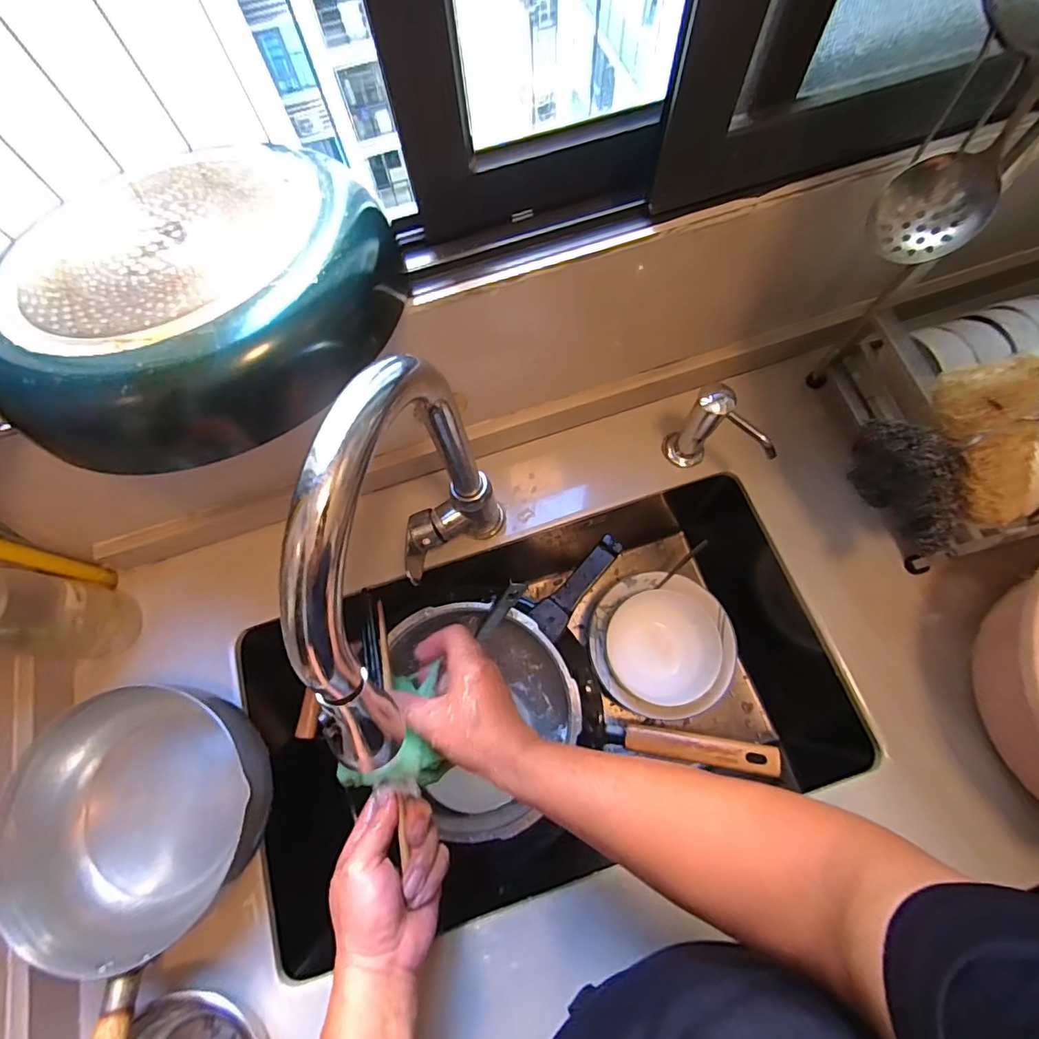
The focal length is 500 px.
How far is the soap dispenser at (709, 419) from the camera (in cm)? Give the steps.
Opposite edges: (661, 448), (775, 448)
Actual size ≈ 13.0 cm
Size in pixels = 775 - 661 = 114 px
Distance = focal length × actual size / size in pixels = 500 × 13.0 / 114 = 57.0 cm
